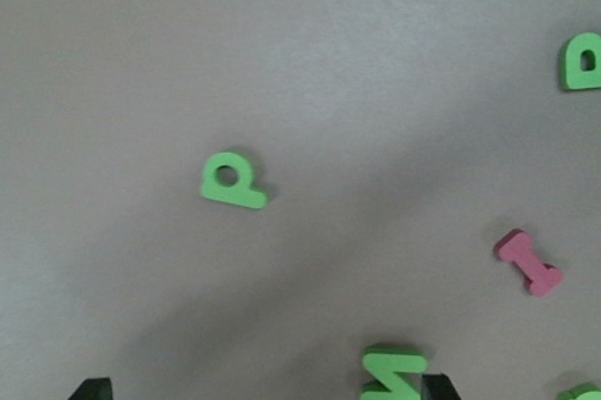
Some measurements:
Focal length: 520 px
Moving from the pink I-shaped letter at <513, 249> to the green P-shaped letter at <238, 192>, does the horizontal pixel coordinate increase?
[1] yes
[2] no
[2] no
Would a rightward swipe starting at the green P-shaped letter at <238, 192>, as seen by the camera, head toward the pink I-shaped letter at <513, 249>?
[1] yes
[2] no
[1] yes
